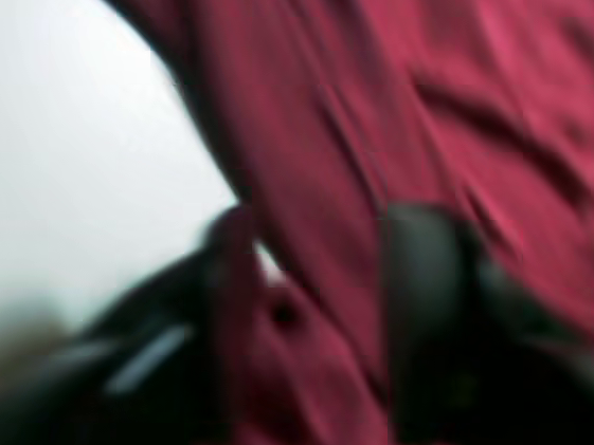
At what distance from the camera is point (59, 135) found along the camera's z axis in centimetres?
13.4

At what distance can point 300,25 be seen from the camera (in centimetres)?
17.2

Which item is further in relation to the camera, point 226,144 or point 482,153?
point 482,153

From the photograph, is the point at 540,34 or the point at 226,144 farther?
the point at 540,34

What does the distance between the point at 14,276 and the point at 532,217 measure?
8.63 inches

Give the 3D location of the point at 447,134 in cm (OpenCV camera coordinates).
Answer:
(5.8, -3.3, 22.0)

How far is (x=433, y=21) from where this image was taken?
0.688ft

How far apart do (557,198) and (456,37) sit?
0.10 m

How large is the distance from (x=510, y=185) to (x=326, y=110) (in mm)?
113

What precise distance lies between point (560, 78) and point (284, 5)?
16.1 centimetres

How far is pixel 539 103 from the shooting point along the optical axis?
25.7 centimetres

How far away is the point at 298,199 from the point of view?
170mm

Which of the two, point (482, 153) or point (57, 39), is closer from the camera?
point (57, 39)

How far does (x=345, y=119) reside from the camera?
0.595ft

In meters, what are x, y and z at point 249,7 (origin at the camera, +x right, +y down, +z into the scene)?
(-0.012, -0.057, 0.160)

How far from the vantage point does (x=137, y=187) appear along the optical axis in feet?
0.47

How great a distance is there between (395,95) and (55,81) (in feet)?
0.35

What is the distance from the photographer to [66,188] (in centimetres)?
13.4

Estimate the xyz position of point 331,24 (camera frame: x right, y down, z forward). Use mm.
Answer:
(11, -60, 180)

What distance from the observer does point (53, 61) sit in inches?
5.23
